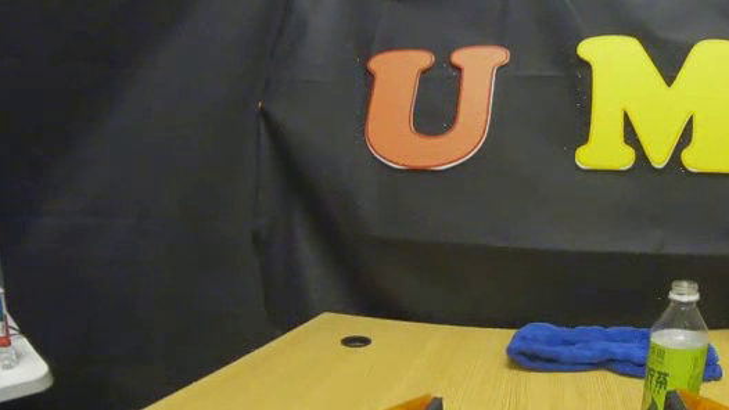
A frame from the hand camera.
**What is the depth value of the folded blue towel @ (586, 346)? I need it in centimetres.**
57.2

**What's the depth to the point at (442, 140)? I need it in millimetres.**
858

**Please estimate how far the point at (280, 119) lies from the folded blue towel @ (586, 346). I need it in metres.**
0.836

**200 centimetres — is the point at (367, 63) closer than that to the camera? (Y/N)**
Y

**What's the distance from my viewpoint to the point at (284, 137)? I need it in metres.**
1.012

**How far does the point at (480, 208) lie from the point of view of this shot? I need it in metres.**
0.803

